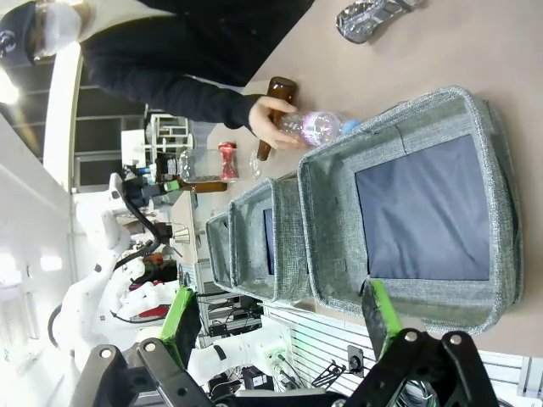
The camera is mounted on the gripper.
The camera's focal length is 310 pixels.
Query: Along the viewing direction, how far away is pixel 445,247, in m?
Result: 0.319 meters
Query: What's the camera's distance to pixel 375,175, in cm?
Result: 41.3 centimeters
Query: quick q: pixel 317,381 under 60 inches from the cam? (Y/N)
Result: Y
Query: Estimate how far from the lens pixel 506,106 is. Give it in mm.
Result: 234 millimeters
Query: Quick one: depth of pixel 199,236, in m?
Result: 2.406 meters
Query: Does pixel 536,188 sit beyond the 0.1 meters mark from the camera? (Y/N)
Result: Y
